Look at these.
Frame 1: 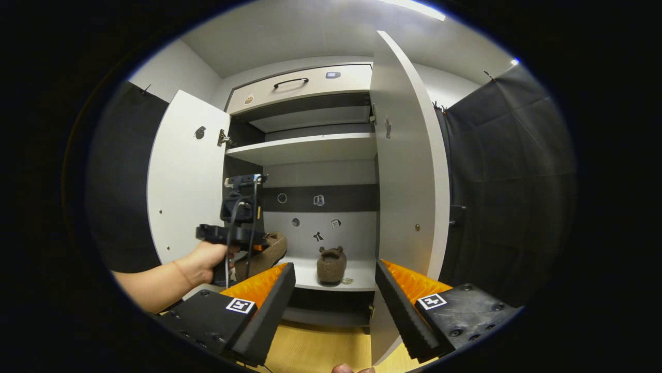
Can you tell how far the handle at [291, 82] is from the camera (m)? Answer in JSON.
{"estimate_m": 0.398}
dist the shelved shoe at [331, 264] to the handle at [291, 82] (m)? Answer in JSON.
{"estimate_m": 0.621}
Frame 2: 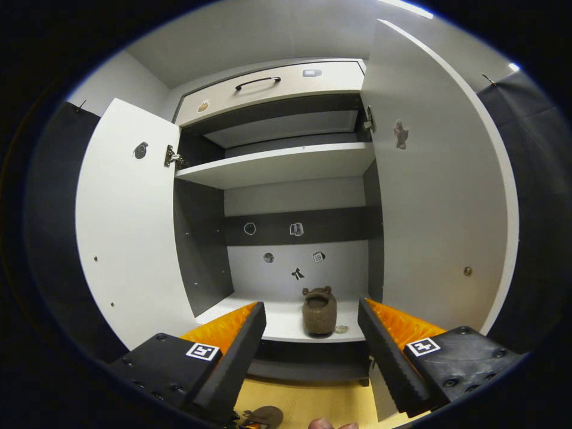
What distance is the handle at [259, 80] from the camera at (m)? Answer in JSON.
{"estimate_m": 0.345}
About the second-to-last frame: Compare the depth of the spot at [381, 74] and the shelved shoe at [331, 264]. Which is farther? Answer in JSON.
{"estimate": "shelved shoe at [331, 264]"}
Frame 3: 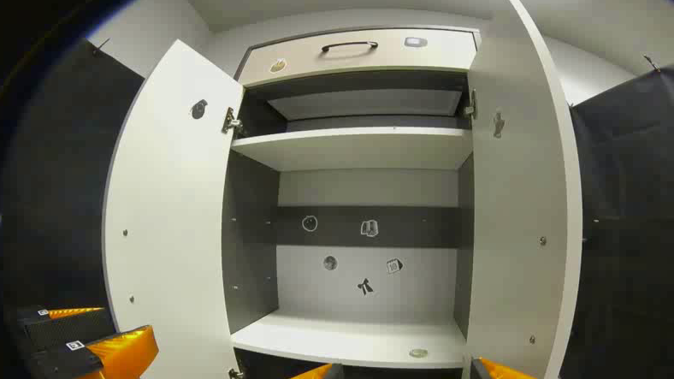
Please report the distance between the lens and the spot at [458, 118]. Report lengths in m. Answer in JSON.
{"estimate_m": 0.635}
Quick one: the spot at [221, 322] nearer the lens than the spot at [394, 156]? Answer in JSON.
{"estimate": true}
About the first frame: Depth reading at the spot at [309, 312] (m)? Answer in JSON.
{"estimate_m": 0.434}
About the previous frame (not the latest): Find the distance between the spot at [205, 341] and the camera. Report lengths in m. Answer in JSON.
{"estimate_m": 0.078}
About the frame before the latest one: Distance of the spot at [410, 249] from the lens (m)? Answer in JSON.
{"estimate_m": 0.191}
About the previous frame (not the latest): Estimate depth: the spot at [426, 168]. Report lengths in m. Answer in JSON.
{"estimate_m": 0.139}
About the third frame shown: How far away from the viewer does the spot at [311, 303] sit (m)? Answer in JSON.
{"estimate_m": 0.707}
